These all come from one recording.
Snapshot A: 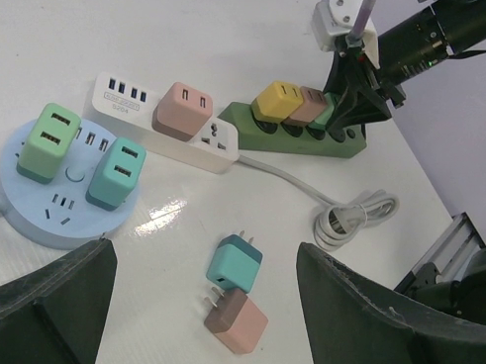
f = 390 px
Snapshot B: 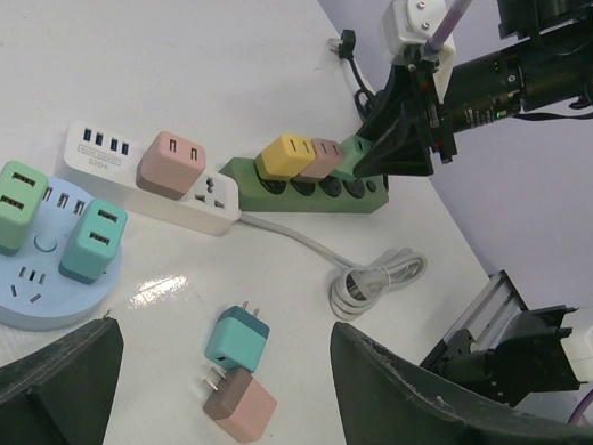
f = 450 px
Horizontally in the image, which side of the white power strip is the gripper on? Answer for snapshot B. Right
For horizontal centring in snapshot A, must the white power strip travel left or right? Right
